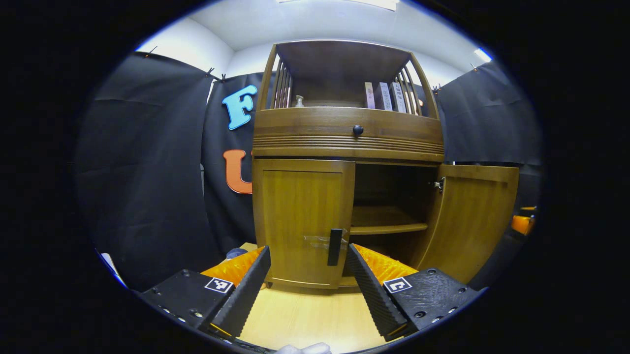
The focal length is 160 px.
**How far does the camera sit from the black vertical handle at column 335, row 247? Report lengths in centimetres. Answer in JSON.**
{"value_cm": 38.2}

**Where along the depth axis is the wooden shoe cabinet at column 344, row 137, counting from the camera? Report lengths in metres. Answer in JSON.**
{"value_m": 0.369}

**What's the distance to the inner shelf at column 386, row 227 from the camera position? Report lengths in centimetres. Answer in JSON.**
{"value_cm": 39.4}

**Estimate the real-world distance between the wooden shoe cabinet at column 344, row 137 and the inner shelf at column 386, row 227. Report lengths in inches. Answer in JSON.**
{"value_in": 11.9}

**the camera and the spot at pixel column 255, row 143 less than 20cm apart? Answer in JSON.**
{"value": false}

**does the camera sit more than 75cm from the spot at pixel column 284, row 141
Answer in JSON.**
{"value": false}

